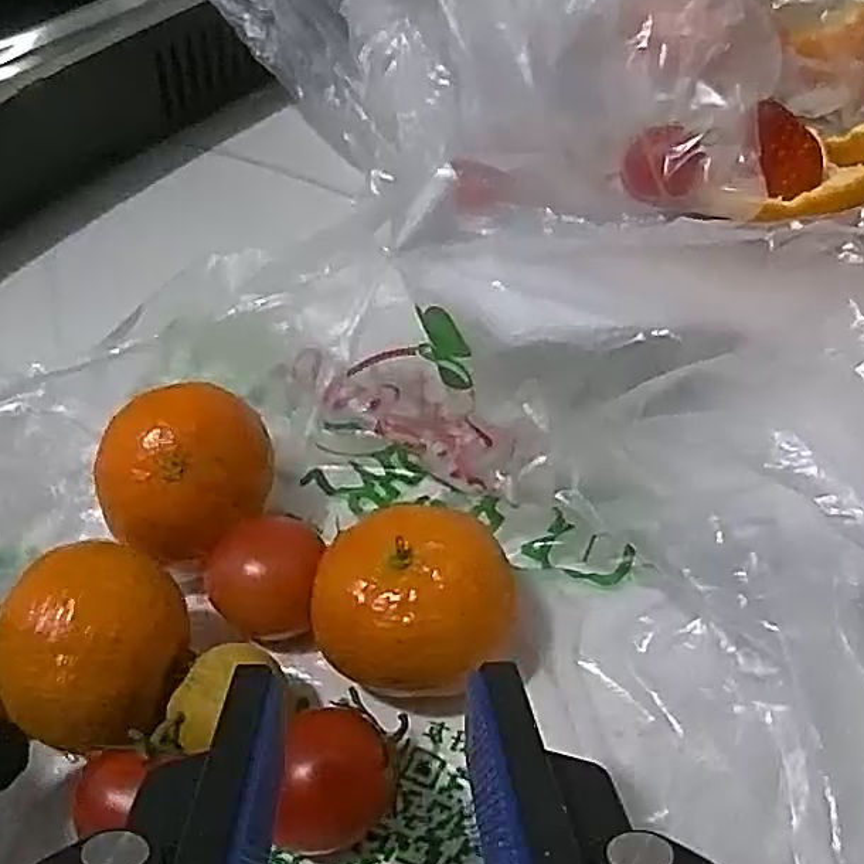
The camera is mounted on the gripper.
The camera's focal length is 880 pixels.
What width must the gripper clear to close on the orange?
Something like 0.040 meters.

Range to the tomato?
It's about 0.144 meters away.

What is the distance between the camera and the orange?
Roughly 0.159 meters from the viewpoint.

